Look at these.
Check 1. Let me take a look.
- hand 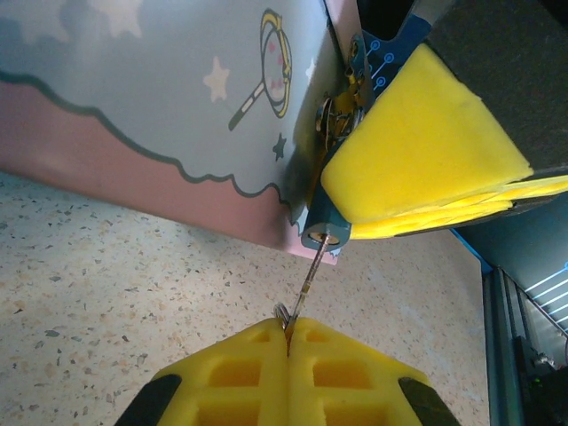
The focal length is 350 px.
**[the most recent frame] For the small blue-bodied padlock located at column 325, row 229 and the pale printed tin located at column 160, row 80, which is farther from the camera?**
the small blue-bodied padlock

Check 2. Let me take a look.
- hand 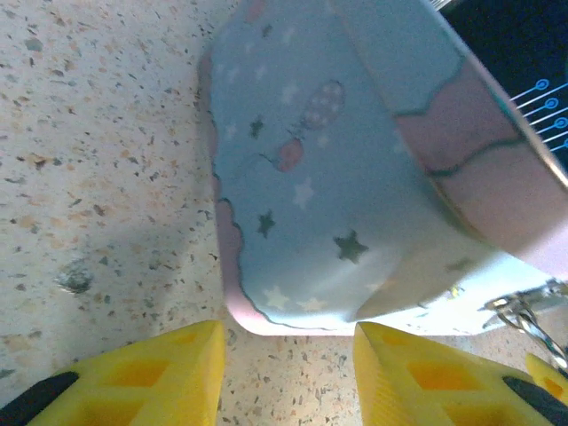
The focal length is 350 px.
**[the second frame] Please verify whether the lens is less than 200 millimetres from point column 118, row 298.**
yep

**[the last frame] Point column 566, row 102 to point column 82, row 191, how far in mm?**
719 millimetres

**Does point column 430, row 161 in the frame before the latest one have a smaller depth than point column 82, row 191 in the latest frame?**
yep

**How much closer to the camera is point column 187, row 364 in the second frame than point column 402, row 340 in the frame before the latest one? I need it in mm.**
226 millimetres

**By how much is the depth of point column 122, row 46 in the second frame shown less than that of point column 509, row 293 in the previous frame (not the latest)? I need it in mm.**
447 millimetres

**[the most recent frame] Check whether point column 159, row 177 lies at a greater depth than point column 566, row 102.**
nope

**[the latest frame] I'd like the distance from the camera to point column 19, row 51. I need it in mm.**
99 millimetres

